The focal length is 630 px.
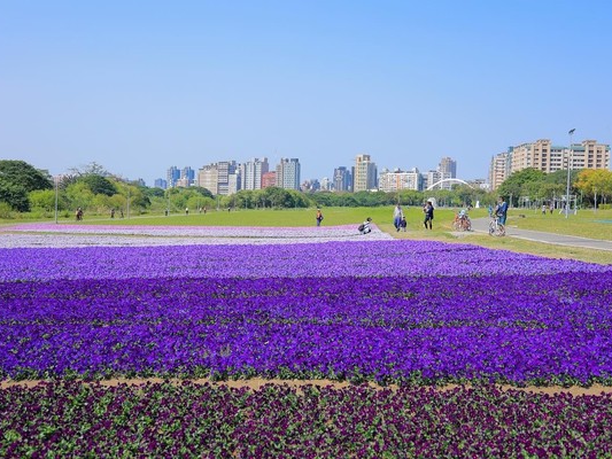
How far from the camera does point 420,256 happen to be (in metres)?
20.4

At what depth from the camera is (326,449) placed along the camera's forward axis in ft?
18.0

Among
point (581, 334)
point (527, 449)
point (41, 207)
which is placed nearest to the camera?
point (527, 449)

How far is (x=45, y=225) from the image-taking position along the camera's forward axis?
1801 inches

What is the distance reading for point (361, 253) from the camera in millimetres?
22044

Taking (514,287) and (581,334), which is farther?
(514,287)

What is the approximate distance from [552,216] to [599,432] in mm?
64864

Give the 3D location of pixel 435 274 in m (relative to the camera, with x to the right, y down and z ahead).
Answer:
(3.31, 1.16, 15.94)

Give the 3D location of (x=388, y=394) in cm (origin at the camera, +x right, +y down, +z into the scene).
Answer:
(90, 179, 680)

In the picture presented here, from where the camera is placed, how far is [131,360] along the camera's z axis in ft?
26.4

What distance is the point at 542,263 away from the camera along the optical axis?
58.8 feet

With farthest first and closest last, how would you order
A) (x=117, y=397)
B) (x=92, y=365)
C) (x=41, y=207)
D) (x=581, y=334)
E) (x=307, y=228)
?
(x=41, y=207)
(x=307, y=228)
(x=581, y=334)
(x=92, y=365)
(x=117, y=397)

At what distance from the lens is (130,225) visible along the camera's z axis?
48.0 meters

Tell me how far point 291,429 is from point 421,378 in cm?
220

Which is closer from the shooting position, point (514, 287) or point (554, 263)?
point (514, 287)

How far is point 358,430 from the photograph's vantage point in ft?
19.2

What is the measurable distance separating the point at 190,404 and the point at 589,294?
963cm

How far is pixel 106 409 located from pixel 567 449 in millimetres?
4464

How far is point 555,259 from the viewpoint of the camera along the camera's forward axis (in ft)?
61.7

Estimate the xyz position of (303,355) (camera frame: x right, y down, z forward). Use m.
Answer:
(-0.03, 1.64, 8.17)

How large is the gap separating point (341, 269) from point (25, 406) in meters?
11.6

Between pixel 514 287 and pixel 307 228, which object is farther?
pixel 307 228

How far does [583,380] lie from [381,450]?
3.35 m
